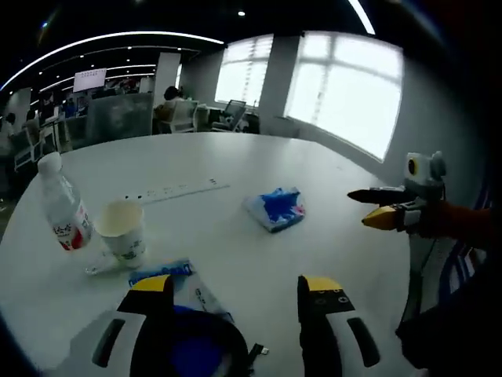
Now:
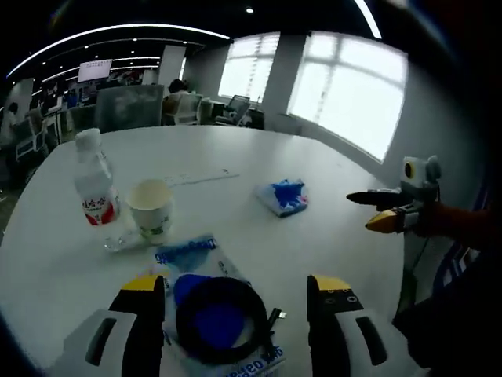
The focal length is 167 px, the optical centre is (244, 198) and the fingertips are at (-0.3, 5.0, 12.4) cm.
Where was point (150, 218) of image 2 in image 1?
[118, 244]
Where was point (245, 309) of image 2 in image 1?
[223, 345]
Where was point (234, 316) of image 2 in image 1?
[211, 351]
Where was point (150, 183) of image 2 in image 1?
[119, 205]
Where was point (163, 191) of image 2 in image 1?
[133, 213]
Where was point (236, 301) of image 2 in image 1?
[212, 334]
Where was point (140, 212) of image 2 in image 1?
[107, 238]
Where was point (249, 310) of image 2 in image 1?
[226, 344]
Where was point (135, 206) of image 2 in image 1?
[101, 233]
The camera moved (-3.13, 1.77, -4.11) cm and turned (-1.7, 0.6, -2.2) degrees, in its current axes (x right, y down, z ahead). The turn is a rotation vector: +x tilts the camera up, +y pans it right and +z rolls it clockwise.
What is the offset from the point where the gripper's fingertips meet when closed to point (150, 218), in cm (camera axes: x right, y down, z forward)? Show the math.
Match in image 1: (118, 244)
Lens distortion: too large to triangulate
Estimated depth ≈ 19.3 cm
Right of the camera ≈ -12.4 cm
Down from the camera ≈ 2.7 cm
Offset = (right, down, depth) - fingertips = (-12.4, 2.7, 19.3) - (-0.3, 5.0, 12.4) = (-12.1, -2.3, 6.9) cm
Would closing now pinch that exact spot? no
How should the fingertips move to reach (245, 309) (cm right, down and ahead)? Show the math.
Match in image 1: (223, 345)
Lens distortion: too large to triangulate
Estimated depth ≈ 18.1 cm
Right of the camera ≈ 0.1 cm
Down from the camera ≈ 14.3 cm
Offset = (right, down, depth) - fingertips = (0.1, 14.3, 18.1) - (-0.3, 5.0, 12.4) = (0.4, 9.3, 5.7) cm
Would closing now pinch that exact spot? no
